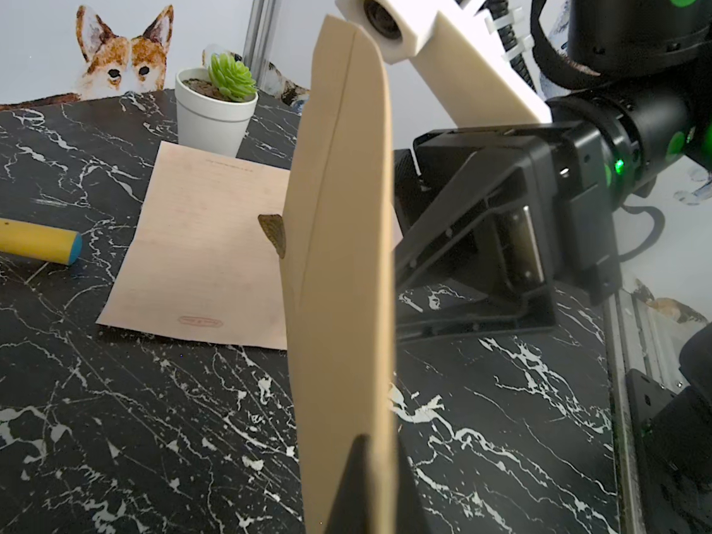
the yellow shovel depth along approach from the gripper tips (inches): 8
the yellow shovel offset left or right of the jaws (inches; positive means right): -10
